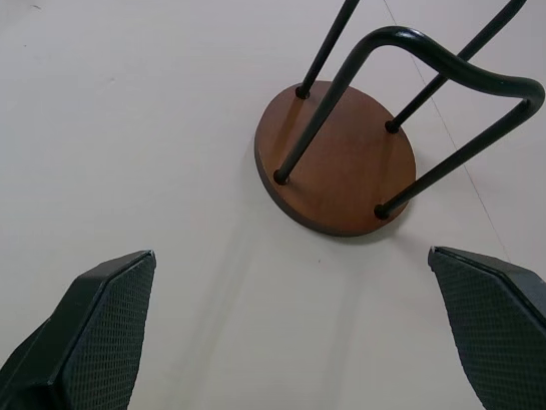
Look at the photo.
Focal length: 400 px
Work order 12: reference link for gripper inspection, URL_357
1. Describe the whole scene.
A round brown disc with bent black rods attached to it rests on a pale, plain surface. Two dark, textured gripper fingers reach in from the lower left and lower right corners, with nothing between them. A thin line runs across the surface on the right side.
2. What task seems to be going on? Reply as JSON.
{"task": "gripper approaching an object, possibly to pick it up", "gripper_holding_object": false}
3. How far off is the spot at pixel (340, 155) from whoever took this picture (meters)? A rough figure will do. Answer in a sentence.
In camera coordinates, the spot at pixel (340, 155) has a depth of 0.24 m.
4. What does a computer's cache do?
It keeps frequently used data close at hand so that it can be accessed faster.
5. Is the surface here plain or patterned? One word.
Plain
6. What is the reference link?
URL_357
